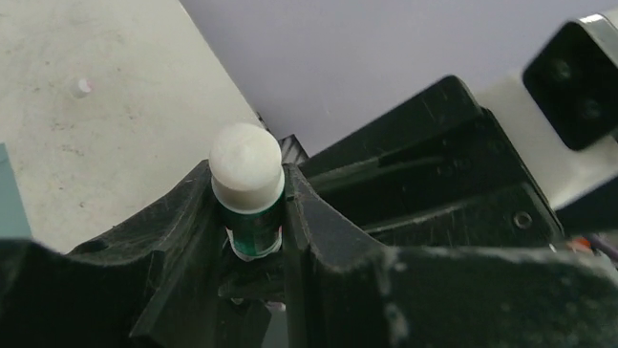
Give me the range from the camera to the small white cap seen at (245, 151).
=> approx. 10.5 cm
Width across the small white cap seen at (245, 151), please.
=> approx. 1.8 cm
